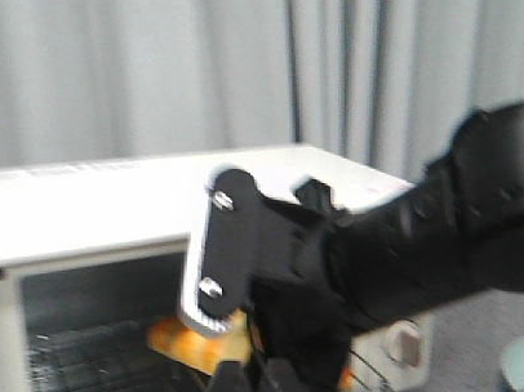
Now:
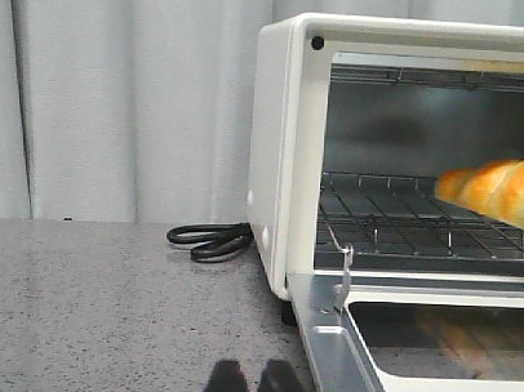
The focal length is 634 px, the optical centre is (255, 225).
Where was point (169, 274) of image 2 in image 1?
out of view
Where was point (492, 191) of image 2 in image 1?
[195, 349]
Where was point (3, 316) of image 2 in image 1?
out of view
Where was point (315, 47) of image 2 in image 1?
out of view
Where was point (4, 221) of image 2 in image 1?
out of view
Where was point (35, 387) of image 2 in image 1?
out of view
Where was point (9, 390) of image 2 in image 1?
out of view
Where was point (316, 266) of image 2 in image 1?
out of view
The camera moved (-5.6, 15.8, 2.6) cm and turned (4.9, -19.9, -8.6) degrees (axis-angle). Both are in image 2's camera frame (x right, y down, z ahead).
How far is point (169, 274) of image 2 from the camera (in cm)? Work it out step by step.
Same point in image 1: out of view, so can't triangulate
Depth ≈ 53.0 cm
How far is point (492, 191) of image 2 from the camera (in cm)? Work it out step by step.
Same point in image 1: (195, 349)
Lens distortion: small
Without the rotation = (195, 349) rotated by (-4.9, 19.9, 8.6) degrees = (396, 416)
Parallax in y = 416 − 191 = 225 px
Pixels from centre = 416 − 225 = 191 px
Depth = (focal length × move down − pixels from centre × move ahead) / parallax = (634 × 15.8 − 191 × 2.6) / 225 = (10017.2 − 496.6) / 225 = 9520.6 / 225 = 42.3 cm
